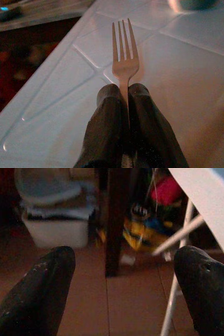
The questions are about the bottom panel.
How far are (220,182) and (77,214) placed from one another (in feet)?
2.412

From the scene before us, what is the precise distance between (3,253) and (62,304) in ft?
3.091

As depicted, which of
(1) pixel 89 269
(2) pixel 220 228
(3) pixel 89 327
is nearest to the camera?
(2) pixel 220 228

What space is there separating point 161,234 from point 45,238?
56.4 cm

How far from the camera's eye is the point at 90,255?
3.116 ft

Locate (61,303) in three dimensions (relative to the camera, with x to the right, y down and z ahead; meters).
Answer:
(-0.021, 0.021, 0.079)

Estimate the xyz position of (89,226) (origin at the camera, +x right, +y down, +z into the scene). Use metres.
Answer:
(-0.122, -0.138, 0.999)

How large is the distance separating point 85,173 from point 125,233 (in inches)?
14.66

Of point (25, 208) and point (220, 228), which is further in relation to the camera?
point (25, 208)

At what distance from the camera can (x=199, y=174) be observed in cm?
18.8

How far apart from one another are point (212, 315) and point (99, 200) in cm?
90.2

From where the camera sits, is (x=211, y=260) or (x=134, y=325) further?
(x=134, y=325)

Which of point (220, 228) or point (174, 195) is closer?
point (220, 228)

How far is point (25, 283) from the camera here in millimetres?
65

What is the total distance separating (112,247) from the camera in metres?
0.756

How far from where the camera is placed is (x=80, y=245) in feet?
3.205

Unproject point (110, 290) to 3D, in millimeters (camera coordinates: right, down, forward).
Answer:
(-6, 172, 851)

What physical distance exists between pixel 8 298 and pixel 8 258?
36.66 inches

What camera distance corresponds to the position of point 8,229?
3.194 feet

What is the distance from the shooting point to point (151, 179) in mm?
912

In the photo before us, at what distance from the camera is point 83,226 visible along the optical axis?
887 mm

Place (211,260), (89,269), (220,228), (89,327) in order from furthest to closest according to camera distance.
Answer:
(89,269), (89,327), (220,228), (211,260)

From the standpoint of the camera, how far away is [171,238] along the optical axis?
2.219ft
